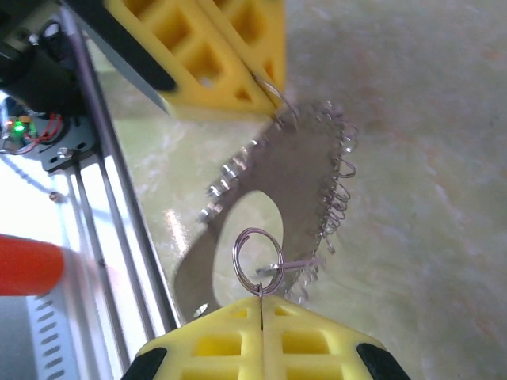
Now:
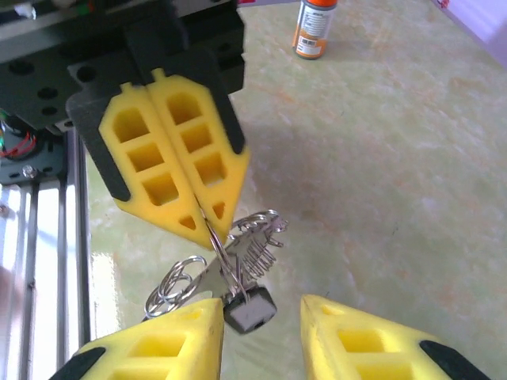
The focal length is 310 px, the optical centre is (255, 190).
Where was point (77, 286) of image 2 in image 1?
[142, 257]
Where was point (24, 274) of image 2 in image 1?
[93, 253]
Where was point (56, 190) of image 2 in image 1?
[96, 164]
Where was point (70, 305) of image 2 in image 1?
[141, 275]
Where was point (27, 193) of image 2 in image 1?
[71, 175]
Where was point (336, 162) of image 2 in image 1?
[397, 51]
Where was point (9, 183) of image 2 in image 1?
[52, 168]
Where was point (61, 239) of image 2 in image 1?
[114, 212]
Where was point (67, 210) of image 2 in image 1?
[111, 182]
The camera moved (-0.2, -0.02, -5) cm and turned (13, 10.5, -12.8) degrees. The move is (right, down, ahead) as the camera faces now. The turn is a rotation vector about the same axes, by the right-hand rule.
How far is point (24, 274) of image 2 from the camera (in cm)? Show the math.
In image 1: (93, 253)
Lens distortion: small
Without the rotation = (93, 253) rotated by (-13, -10.5, 12.8) degrees = (-24, 291)
Shift in x = -24 - 24 = -48 px
Pixels from centre = -24 - 255 = -279 px
Depth = (focal length * move right - pixels from centre * move ahead) / shift = (310 * (-0.2) - (-279) * (-5)) / (-48) = (-62 - 1395) / (-48) = -1457 / (-48) = 30.4 cm
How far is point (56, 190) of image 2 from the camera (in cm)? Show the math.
In image 1: (96, 164)
Lens distortion: small
Without the rotation = (96, 164) rotated by (-13, -10.5, 12.8) degrees = (21, 190)
Shift in x = 21 - 56 = -35 px
Pixels from centre = 21 - 255 = -234 px
Depth = (focal length * move right - pixels from centre * move ahead) / shift = (310 * (-0.2) - (-234) * (-5)) / (-35) = (-62 - 1170) / (-35) = -1232 / (-35) = 35.2 cm
